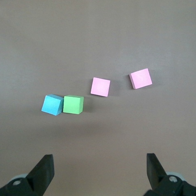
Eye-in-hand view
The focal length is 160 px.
Would the green foam cube at (72, 104) remain out ahead of the end effector after it moves 0.23 meters forward? Return a boolean.
=> true
how much do we shift the wrist sideways to center the fingers on the green foam cube at (72, 104)
Use m.
=> 0.122 to the left
